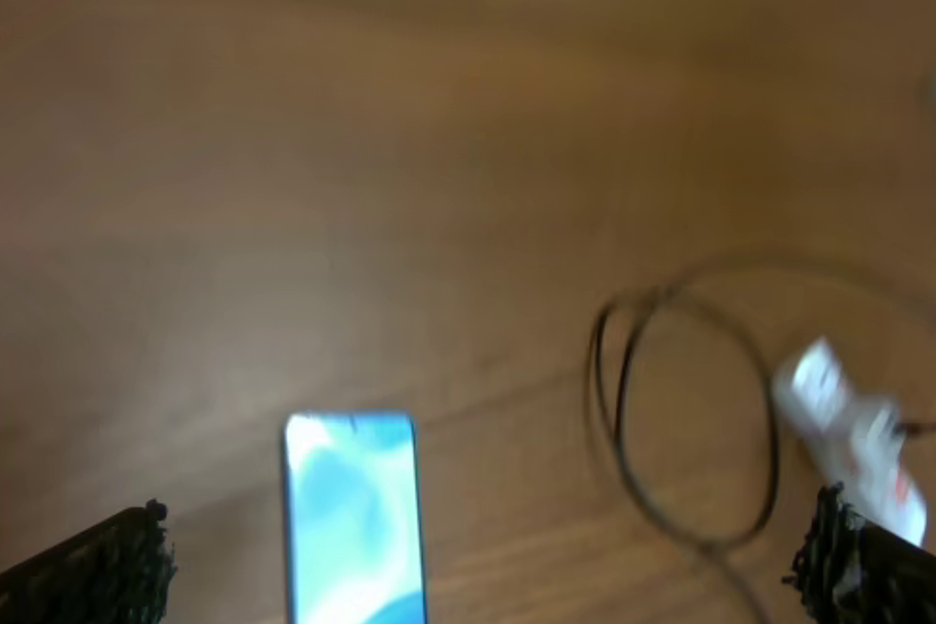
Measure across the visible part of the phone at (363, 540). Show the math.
Physical size ≈ 7.5 cm
Opposite edges: (287, 543), (419, 538)
Size in pixels = √((419 - 287)² + (543 - 538)²) = 132 px
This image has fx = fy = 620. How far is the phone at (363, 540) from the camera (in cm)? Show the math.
Distance = focal length × physical size / size in pixels = 620 × 7.5 / 132 = 35.2 cm
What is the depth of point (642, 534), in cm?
44.8
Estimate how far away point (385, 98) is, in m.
0.425
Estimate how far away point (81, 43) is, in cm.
34.2
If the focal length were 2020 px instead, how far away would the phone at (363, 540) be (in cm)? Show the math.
Distance = focal length × physical size / size in pixels = 2020 × 7.5 / 132 = 114.8 cm
